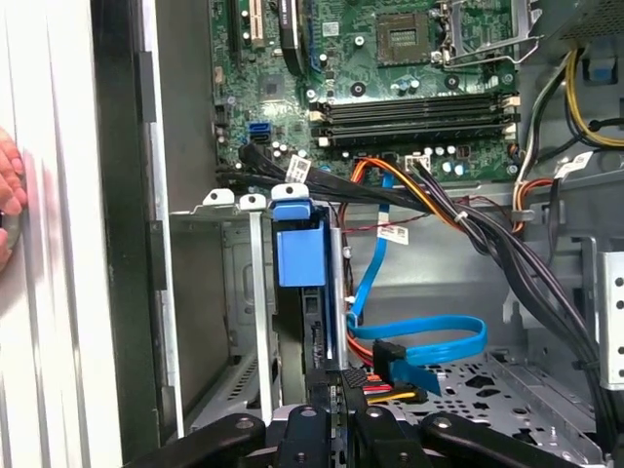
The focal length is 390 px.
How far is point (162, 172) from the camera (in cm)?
17.5
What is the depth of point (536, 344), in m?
0.299
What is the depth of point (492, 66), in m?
0.300
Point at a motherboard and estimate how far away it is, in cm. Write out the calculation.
Location: (328, 82)
Opposite edges: (214, 91), (516, 91)
Size in the image = 516 - 214 = 302 px
Actual size ≈ 24.6 cm
Distance = focal length · actual size / size in the image = 390 · 24.6 / 302 = 31.8 cm
